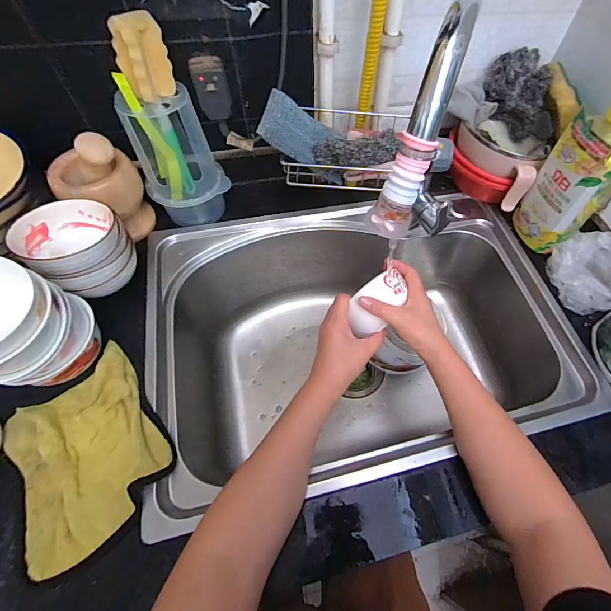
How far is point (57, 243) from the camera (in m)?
0.411
